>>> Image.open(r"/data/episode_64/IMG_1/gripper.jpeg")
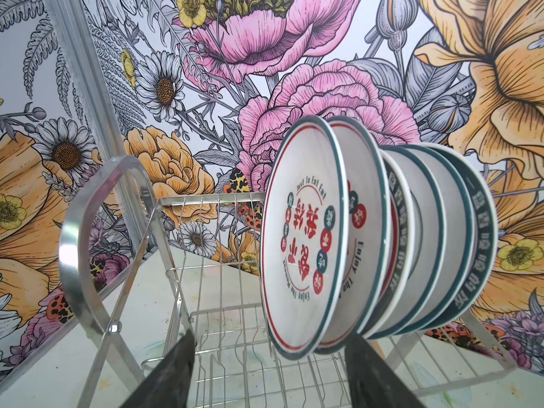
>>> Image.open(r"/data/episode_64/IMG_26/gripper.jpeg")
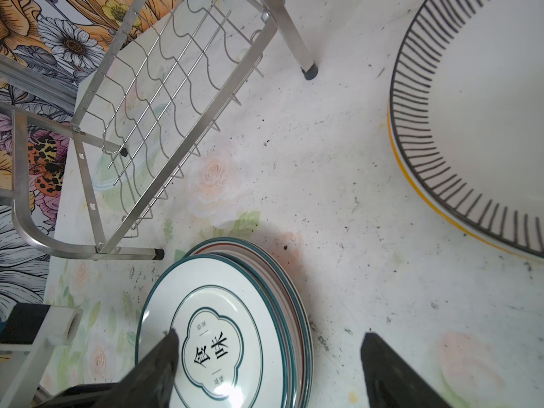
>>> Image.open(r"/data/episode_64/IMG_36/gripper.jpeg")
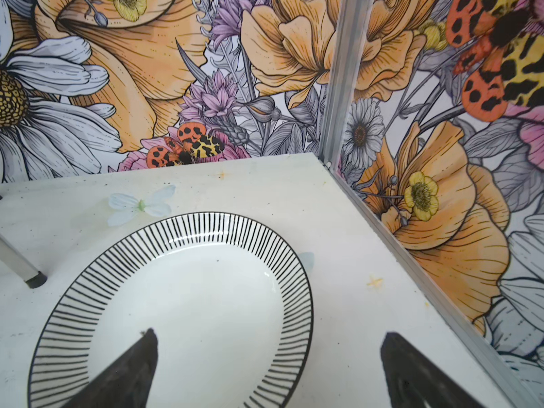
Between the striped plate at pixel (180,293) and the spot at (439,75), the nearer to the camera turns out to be the striped plate at pixel (180,293).
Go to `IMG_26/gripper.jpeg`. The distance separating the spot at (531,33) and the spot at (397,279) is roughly 0.176 meters.
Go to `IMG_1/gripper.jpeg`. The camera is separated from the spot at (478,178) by 0.178 meters.
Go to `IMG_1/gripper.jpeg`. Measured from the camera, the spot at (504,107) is 0.321 meters away.
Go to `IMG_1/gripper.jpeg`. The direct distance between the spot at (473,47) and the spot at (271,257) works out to 0.361 meters.
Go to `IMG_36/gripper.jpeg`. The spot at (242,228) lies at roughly 0.253 meters from the camera.
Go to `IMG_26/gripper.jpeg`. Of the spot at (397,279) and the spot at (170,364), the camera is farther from the spot at (397,279).
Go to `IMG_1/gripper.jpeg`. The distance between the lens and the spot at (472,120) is 0.338 meters.
